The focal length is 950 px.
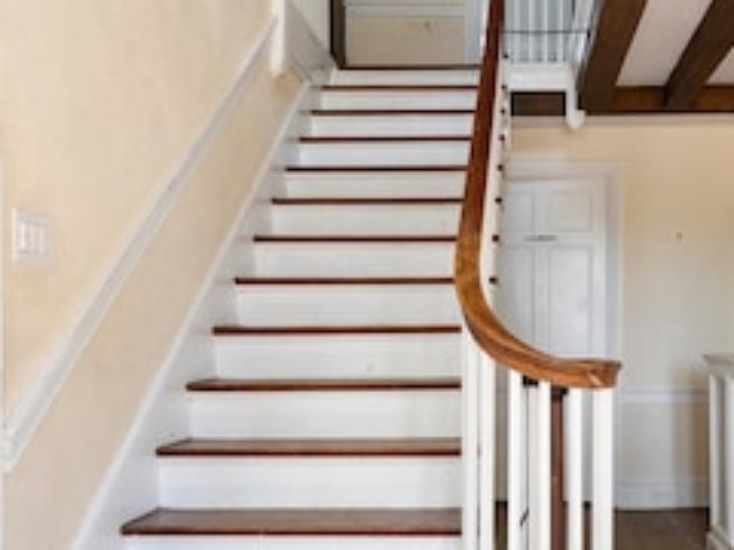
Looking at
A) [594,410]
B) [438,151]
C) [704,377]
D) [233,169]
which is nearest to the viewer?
[594,410]

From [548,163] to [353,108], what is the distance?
1.44 metres

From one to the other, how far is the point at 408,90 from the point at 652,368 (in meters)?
2.27

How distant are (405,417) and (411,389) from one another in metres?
0.10

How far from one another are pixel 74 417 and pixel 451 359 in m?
1.32

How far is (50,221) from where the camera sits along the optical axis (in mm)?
2477

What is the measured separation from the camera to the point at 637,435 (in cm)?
581

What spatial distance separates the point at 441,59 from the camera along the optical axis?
23.5ft

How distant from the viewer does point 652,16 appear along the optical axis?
4.15 metres

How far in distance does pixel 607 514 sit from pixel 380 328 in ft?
4.69

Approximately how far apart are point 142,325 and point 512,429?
131 cm

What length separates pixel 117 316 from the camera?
285cm

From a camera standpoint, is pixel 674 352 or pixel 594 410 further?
pixel 674 352

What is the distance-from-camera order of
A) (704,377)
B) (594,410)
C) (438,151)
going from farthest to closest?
(704,377) → (438,151) → (594,410)

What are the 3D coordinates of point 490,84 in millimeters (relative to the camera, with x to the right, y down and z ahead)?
(467, -683, 3533)

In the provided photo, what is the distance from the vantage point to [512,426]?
7.23 ft

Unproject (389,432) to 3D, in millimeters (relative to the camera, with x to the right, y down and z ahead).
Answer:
(86, 536, 3197)

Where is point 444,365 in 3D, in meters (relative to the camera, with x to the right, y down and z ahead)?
(0.29, 0.33, 3.39)

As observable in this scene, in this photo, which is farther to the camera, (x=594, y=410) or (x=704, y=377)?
(x=704, y=377)

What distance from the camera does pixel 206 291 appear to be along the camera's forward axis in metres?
3.55

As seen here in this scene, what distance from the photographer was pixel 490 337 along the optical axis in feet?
7.18

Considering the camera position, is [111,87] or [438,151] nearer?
[111,87]

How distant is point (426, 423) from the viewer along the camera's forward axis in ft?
10.4
